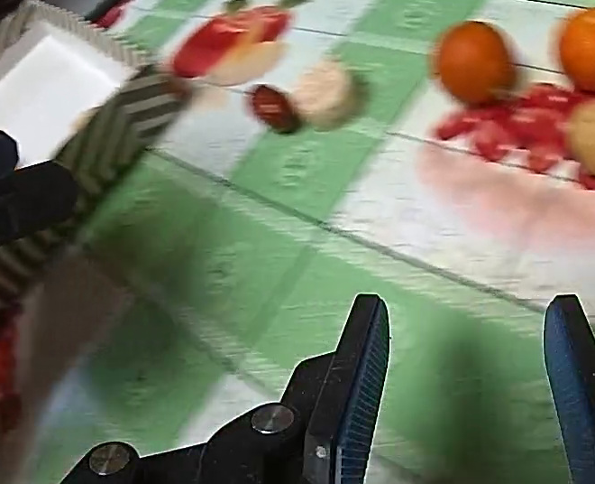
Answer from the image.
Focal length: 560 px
When you look at this photo, can you tell me which of the two, the surface at column 492, row 389 or the surface at column 68, row 438, is positioned farther away from the camera that took it? Answer in JSON. Answer: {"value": "surface at column 68, row 438"}
The surface at column 343, row 460 closer than 100 mm to the lens? Answer in JSON. Answer: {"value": true}
As seen in the photo, which lies farther from the camera: the surface at column 335, row 33 or the surface at column 106, row 414? Answer in JSON. Answer: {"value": "surface at column 335, row 33"}
I'd like the distance from the camera to the surface at column 352, row 88. Report lengths in millimetres. Answer in JSON. Answer: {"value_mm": 222}
is the surface at column 5, row 169 further away than 100 mm from cam
Answer in JSON. Answer: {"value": true}
